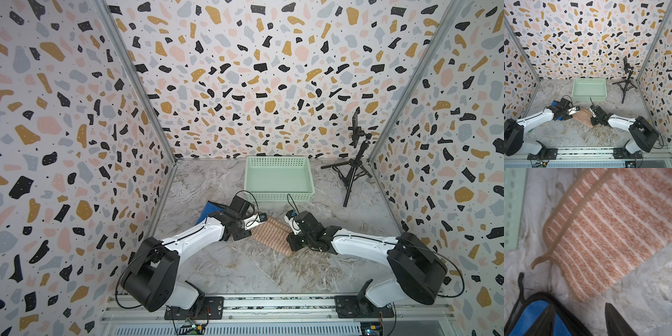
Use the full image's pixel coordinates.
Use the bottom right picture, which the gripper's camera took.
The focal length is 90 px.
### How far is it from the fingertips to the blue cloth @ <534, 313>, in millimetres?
About 117 millimetres.

